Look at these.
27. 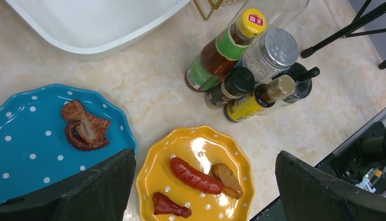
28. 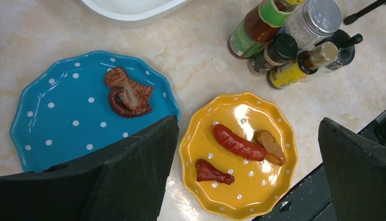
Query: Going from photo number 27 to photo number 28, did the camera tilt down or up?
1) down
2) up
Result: 1
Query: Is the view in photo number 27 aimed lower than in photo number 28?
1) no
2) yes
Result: 1
